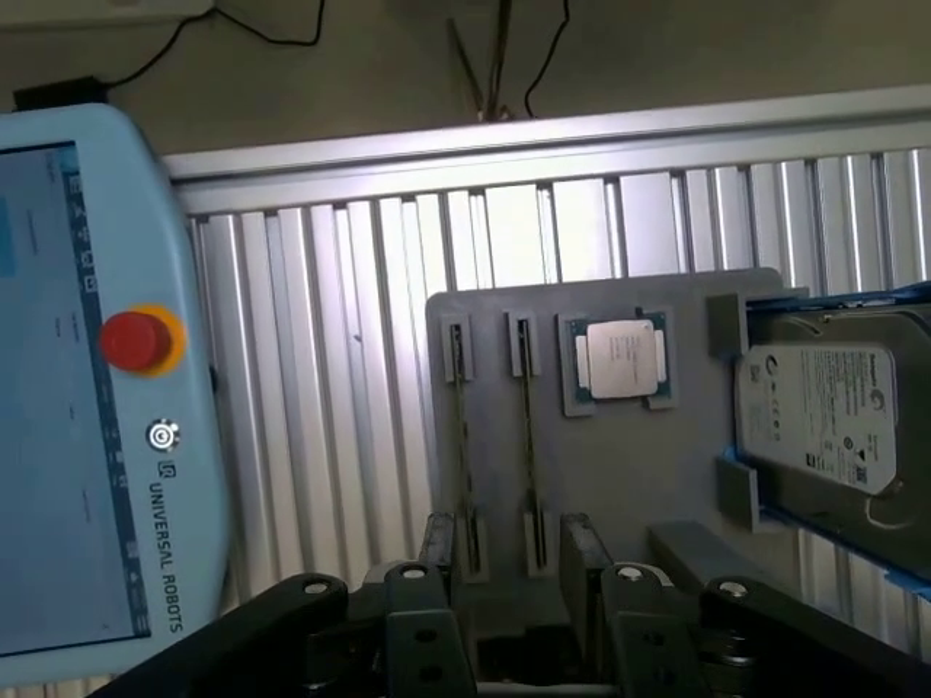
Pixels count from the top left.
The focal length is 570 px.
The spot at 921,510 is thirteen centimetres above the table.
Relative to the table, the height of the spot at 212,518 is four centimetres.
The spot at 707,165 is zero centimetres above the table.
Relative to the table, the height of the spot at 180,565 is four centimetres.
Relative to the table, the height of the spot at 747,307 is three centimetres.
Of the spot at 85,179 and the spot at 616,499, the spot at 616,499 is lower.
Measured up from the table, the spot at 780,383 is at five centimetres.
